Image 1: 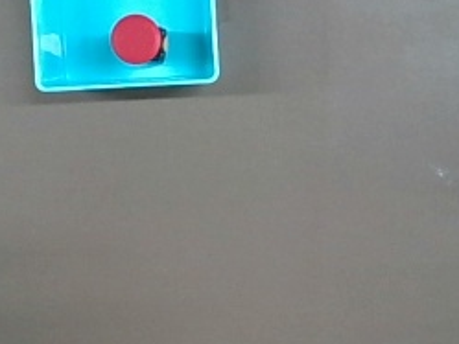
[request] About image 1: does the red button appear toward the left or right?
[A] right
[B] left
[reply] B
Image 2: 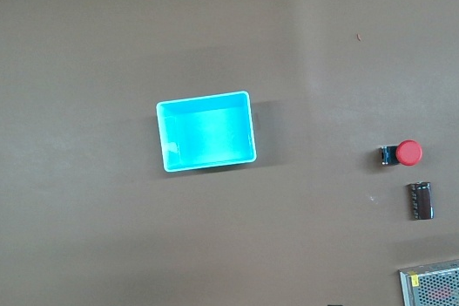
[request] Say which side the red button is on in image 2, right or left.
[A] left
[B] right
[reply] B
